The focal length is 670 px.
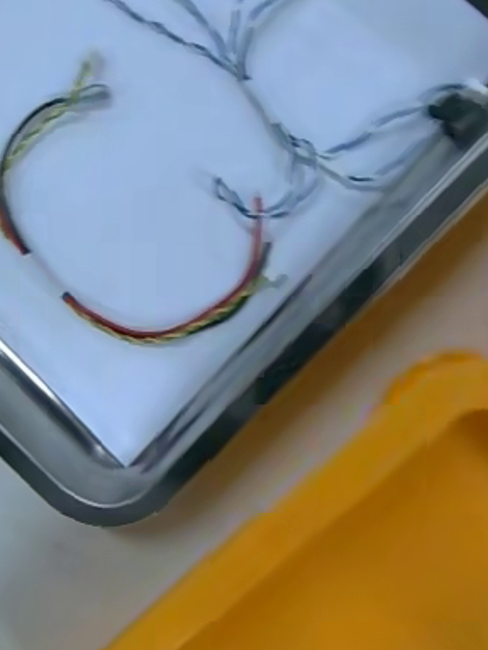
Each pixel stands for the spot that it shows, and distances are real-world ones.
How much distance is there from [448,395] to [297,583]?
0.128 m

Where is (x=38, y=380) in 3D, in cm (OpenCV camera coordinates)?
(-9.1, 2.4, 28.8)

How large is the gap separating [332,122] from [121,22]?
0.090 m

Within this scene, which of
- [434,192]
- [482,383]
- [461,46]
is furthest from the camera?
[461,46]

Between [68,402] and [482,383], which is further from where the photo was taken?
[68,402]

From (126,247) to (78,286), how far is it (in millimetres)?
27

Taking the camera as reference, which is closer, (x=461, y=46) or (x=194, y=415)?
(x=461, y=46)

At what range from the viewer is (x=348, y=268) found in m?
0.244

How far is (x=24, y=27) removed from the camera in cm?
27.3

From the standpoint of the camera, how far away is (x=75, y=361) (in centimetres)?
28.5

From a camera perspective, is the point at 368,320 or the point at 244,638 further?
the point at 244,638

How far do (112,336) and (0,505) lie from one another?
10.4 cm

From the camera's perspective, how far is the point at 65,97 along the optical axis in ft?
0.897

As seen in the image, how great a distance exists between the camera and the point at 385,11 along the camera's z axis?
9.93 inches

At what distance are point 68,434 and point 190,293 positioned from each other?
0.081 meters

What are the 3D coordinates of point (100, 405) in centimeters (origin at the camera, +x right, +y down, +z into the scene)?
(-6.2, 3.5, 28.5)

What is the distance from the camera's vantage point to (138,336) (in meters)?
0.279

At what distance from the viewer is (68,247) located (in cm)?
28.0

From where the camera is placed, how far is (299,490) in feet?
0.686

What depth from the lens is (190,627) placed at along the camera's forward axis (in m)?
0.221

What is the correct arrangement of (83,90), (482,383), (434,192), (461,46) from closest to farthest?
(482,383)
(434,192)
(461,46)
(83,90)

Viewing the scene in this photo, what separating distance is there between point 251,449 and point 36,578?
127 mm

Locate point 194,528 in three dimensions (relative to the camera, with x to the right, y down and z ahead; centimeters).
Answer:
(-2.2, 9.0, 28.8)
